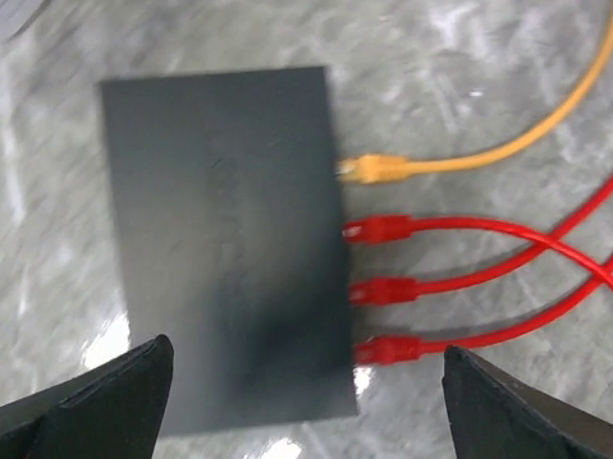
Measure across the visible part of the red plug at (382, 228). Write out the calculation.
Actual span ~ 3.3 cm
Edges: (343, 233), (412, 226)
Apparent span = sqrt((412 - 343)**2 + (233 - 226)**2) = 69 px
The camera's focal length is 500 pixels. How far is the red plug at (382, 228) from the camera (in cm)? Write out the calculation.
Depth = focal length * actual span / apparent span = 500 * 3.3 / 69 = 23.9 cm
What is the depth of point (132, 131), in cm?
21.2
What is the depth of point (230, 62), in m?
0.238
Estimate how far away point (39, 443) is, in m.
0.082
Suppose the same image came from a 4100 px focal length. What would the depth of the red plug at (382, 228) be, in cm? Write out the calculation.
Depth = focal length * actual span / apparent span = 4100 * 3.3 / 69 = 196.1 cm
